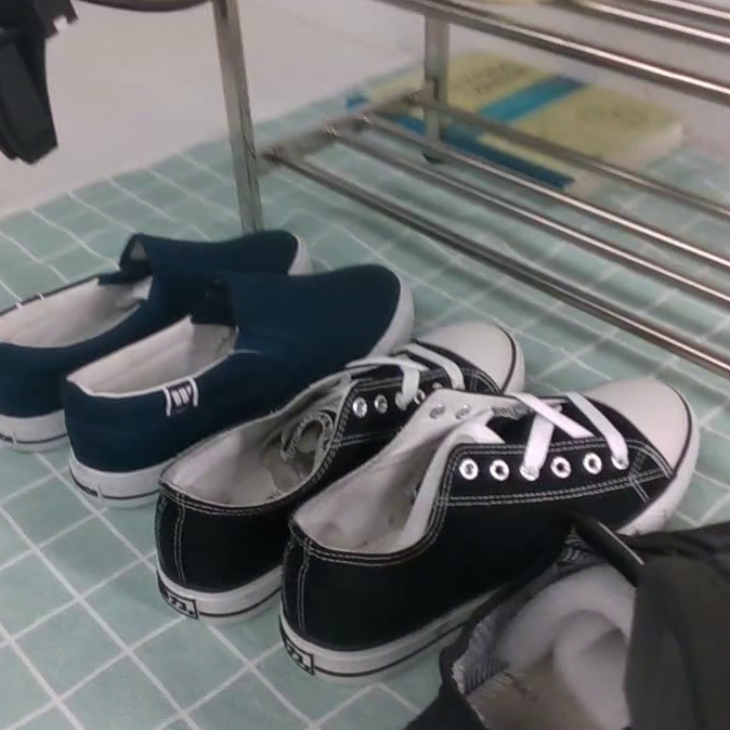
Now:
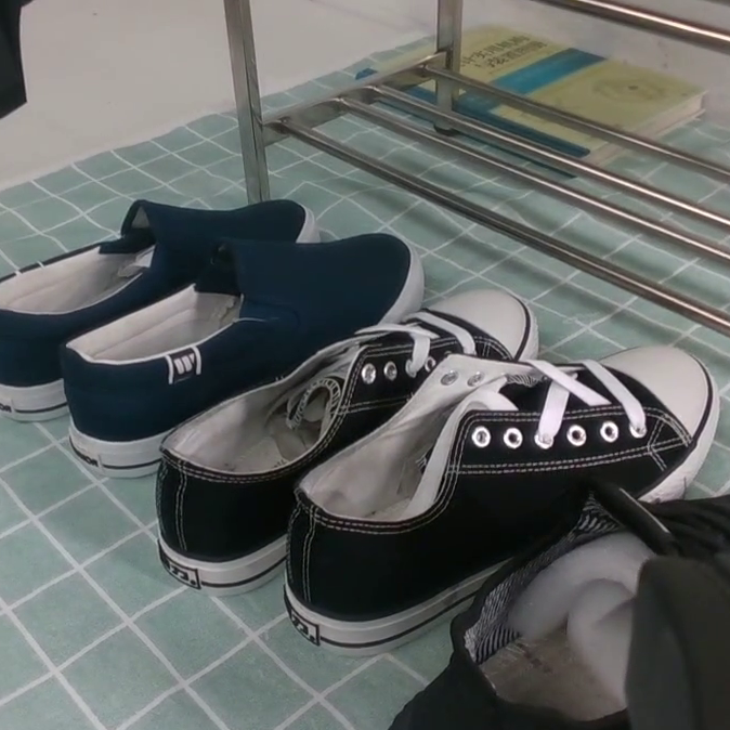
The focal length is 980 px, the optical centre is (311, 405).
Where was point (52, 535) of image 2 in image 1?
[53, 565]
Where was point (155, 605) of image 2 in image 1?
[154, 635]
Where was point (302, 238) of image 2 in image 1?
[295, 270]
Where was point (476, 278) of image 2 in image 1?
[464, 308]
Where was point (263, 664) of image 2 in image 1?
[260, 693]
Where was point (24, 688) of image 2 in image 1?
[27, 717]
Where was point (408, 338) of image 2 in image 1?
[398, 371]
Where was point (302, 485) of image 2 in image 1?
[296, 518]
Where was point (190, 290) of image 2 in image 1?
[186, 322]
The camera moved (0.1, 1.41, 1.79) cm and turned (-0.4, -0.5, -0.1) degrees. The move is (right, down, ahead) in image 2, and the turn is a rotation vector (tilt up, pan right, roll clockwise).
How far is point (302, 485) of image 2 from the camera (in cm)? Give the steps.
Same point in image 1: (296, 518)
Lens distortion: small
Corrected for the turn = (296, 518) rotated by (0.4, 0.5, 0.1) degrees = (304, 511)
Disparity in y = 511 - 485 = 26 px
Pixels from centre = 511 - 405 = 106 px
Depth = (focal length * move down - pixels from centre * move ahead) / disparity = (980 * 1.41 - 106 * 1.79) / 26 = (1381.8 - 189.74) / 26 = 1192.06 / 26 = 45.8 cm
